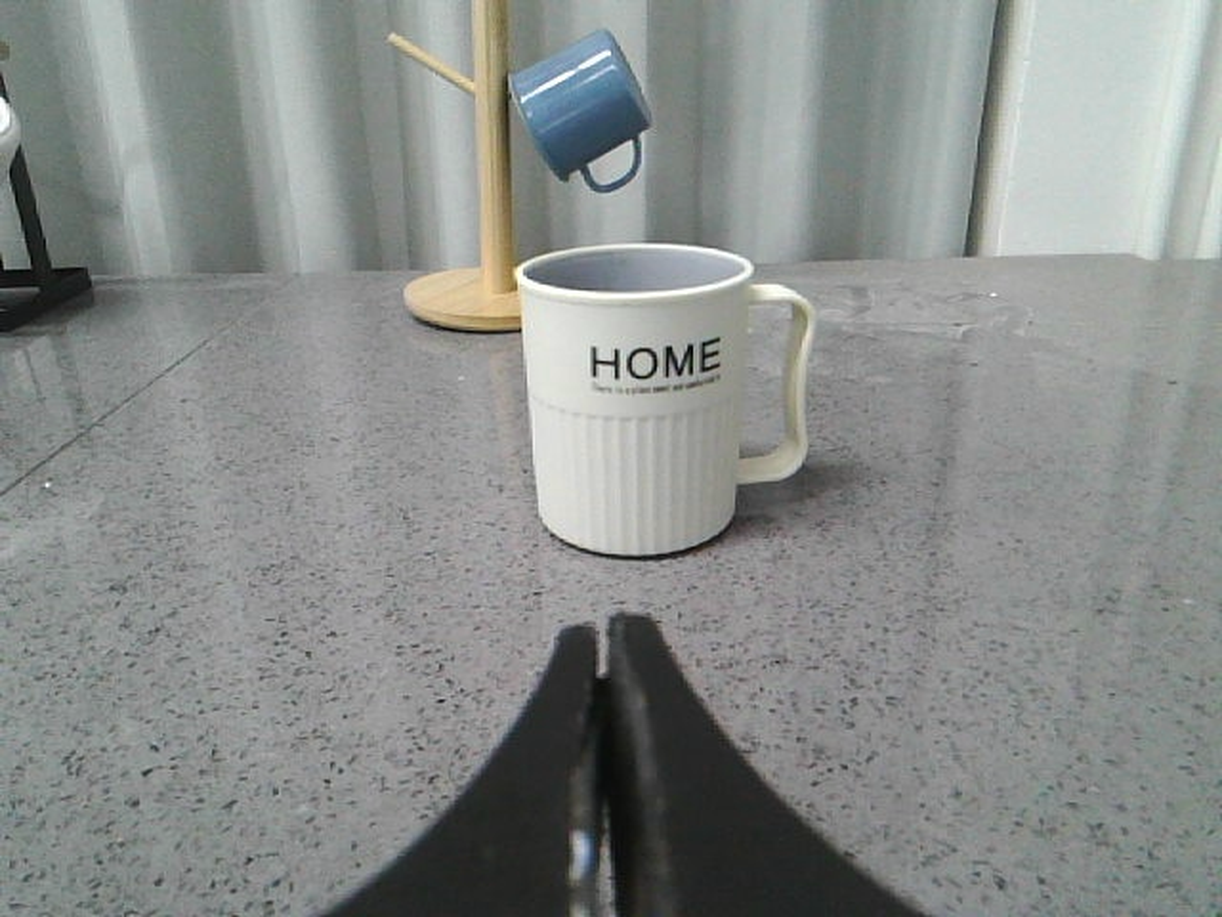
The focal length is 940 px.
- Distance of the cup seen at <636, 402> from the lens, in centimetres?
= 30.6
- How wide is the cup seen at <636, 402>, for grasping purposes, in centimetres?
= 10.5
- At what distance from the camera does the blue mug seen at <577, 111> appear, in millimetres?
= 569
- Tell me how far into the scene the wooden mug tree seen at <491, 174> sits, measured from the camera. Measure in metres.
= 0.609
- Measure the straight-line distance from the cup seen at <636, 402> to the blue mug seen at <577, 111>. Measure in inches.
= 12.7
